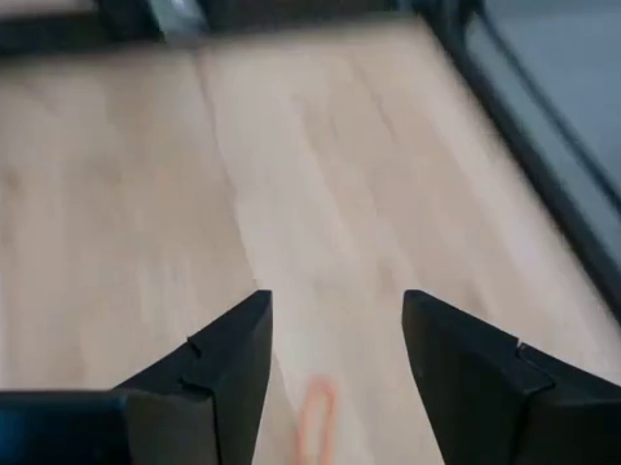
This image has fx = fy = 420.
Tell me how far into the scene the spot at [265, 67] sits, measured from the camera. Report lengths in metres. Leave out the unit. 0.488
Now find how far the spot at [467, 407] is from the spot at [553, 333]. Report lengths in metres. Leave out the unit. 0.355
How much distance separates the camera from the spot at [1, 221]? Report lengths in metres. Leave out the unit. 0.356
